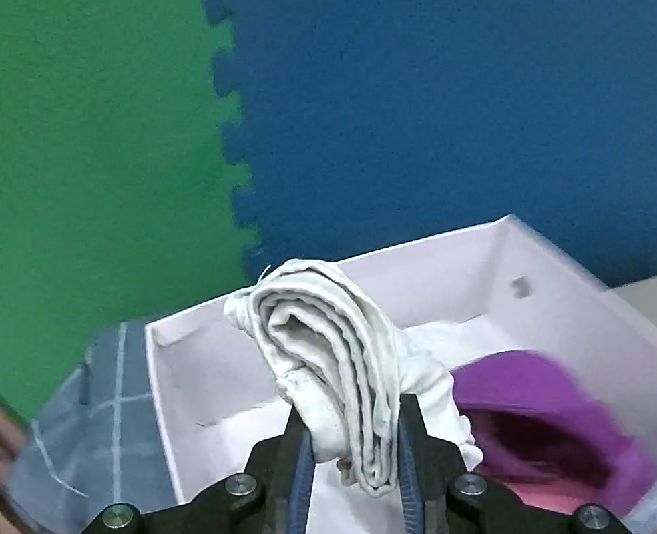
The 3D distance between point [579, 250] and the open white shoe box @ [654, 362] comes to 42.7 cm.
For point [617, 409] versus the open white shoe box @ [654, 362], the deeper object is point [617, 409].
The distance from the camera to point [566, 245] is 56.4 cm.
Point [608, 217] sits 54.3 cm from the camera.
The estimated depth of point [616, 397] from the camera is 24.0 cm.
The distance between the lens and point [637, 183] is 50.9 cm.
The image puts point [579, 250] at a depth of 57.6 cm.
